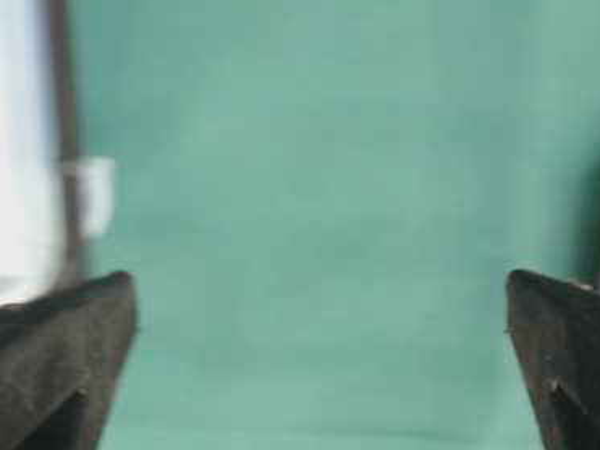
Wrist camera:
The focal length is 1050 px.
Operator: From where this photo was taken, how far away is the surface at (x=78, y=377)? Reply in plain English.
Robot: It's roughly 0.136 metres from the lens.
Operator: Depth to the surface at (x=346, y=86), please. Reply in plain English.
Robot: The surface at (x=346, y=86) sits about 0.405 metres away.
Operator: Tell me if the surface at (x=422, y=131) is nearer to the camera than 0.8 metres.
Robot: Yes
